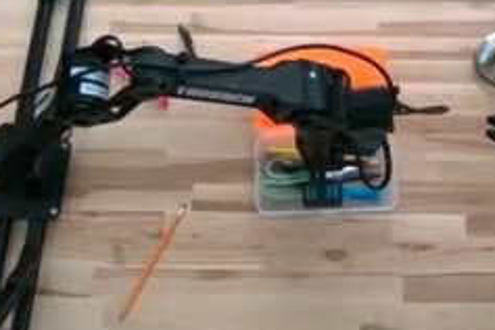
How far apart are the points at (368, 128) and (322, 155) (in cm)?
10.3
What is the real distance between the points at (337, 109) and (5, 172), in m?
0.458
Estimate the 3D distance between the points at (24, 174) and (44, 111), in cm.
16.2
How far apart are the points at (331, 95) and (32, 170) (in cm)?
42.4
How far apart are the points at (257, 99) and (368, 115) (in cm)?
15.1
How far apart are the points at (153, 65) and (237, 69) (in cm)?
9.5
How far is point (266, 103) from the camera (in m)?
0.766
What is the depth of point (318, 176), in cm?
91.1
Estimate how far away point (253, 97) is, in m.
0.751
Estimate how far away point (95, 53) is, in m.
0.753
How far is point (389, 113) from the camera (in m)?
0.825
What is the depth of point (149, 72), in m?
0.707
